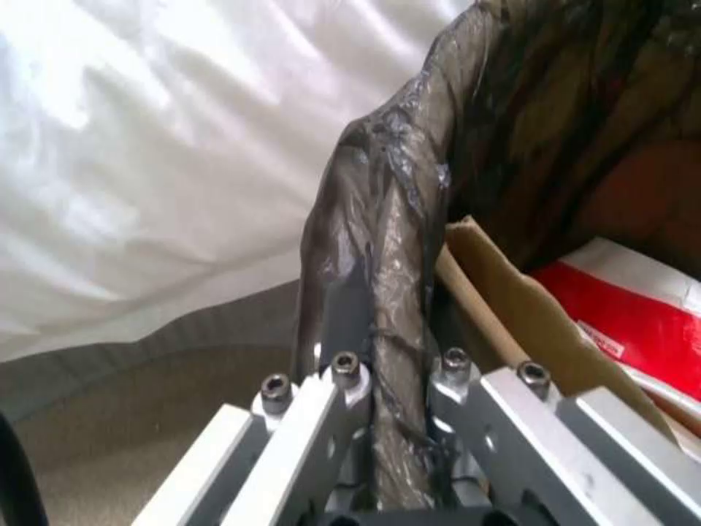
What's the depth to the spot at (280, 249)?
0.318 m

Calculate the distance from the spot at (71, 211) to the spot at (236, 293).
0.137 m

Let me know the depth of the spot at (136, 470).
0.547 m

